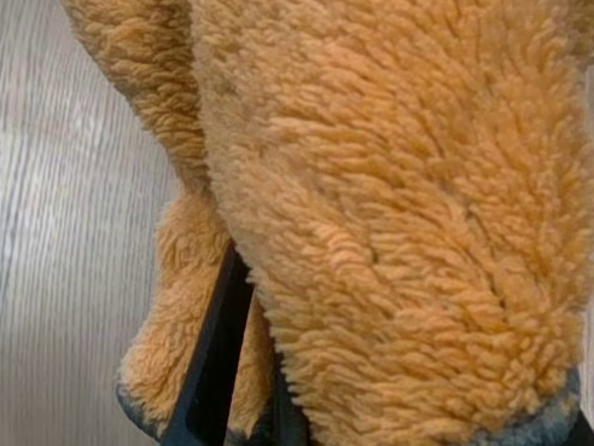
Checking: how far is pixel 128,168 from my camera right now? Roughly is fine.
Its depth is about 725 millimetres.
400 millimetres — is pixel 129,238 closer than that to the camera?
no
Pixel 73,108 — depth? Roughly is fine.
Looks like 744 millimetres.
Depth estimate for pixel 63,167, please. Roughly is fine.
Close to 725 millimetres.
Quick one: depth of pixel 36,135? Roughly is fine.
Close to 733 millimetres.
How far from the camera would you say pixel 57,64 is? Roughly is fine.
Looks like 757 millimetres.
How far back from the lens is pixel 63,131? Roughly is fine.
That's 735 millimetres.
